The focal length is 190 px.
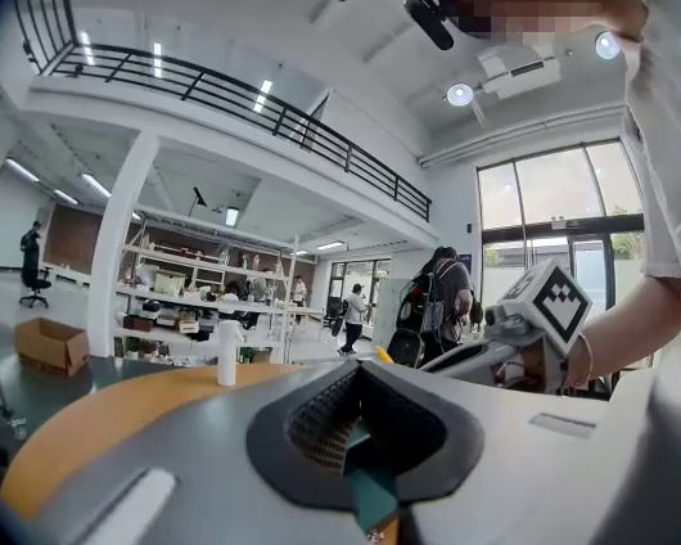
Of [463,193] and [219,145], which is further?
[463,193]

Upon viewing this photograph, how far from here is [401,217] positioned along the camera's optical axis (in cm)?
351.8

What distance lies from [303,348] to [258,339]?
1.86 metres

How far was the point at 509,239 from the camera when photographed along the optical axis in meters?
3.09

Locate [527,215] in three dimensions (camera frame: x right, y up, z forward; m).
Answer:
(3.751, 1.160, 2.818)

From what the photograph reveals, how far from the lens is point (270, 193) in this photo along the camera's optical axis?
3.01m

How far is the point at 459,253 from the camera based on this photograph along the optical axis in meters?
3.75

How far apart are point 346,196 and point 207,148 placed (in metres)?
1.90

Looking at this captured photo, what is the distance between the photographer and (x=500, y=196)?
3.31 meters

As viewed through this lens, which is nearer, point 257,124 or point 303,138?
point 257,124

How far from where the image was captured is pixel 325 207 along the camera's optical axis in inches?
134.56

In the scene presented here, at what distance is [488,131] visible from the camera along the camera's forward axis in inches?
119.17

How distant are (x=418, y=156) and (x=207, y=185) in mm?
4856

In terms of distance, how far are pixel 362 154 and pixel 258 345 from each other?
345.9 cm

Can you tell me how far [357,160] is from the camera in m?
3.21

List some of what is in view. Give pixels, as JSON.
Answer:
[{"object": "box", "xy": [369, 496]}]

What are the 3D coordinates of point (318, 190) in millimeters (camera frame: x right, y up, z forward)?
(-317, 1106, 2518)

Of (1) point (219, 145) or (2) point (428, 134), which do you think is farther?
(2) point (428, 134)
